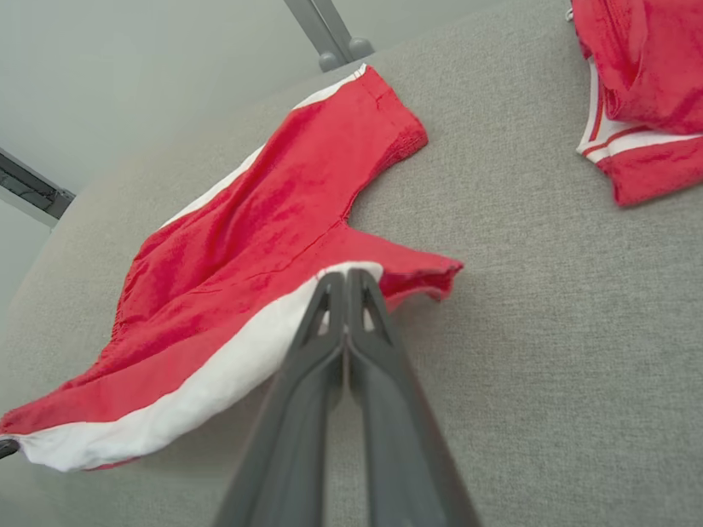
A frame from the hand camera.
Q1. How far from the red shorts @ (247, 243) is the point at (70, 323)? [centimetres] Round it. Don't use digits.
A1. Twenty-eight centimetres

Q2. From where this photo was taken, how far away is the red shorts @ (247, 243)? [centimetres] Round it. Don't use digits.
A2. Thirty-six centimetres

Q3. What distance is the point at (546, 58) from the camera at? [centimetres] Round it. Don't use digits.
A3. Thirty-two centimetres

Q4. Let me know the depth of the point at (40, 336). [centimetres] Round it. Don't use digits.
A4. Fifty centimetres

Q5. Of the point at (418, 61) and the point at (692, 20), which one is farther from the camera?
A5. The point at (418, 61)

